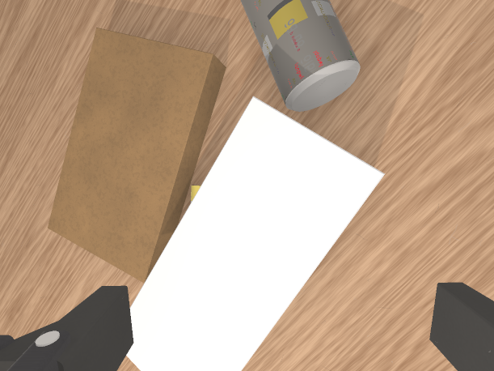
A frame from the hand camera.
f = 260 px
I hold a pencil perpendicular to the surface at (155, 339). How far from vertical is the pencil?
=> Approximately 0°.
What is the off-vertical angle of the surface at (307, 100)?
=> Approximately 0°.
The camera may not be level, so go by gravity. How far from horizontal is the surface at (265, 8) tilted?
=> Approximately 29°.
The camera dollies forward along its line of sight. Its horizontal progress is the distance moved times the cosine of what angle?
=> Approximately 70°.
